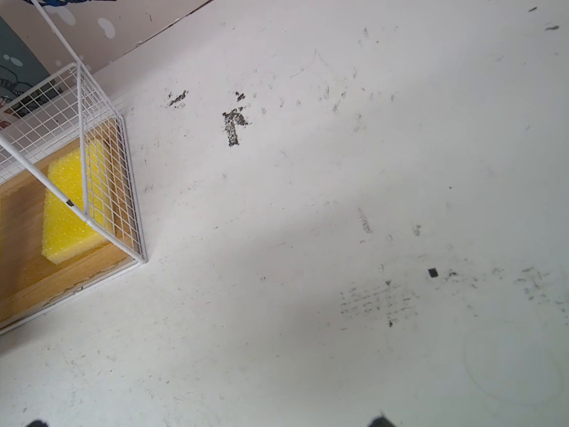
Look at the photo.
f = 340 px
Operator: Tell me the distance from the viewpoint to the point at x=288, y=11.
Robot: Around 41.4 centimeters
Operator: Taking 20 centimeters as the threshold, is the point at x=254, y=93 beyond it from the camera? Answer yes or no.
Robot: Yes
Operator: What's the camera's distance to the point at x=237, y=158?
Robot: Around 32.5 centimeters
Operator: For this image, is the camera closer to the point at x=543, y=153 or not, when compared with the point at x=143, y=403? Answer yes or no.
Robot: No
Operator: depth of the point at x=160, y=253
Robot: Around 29.0 centimeters
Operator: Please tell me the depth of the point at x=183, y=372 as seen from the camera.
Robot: Around 23.5 centimeters
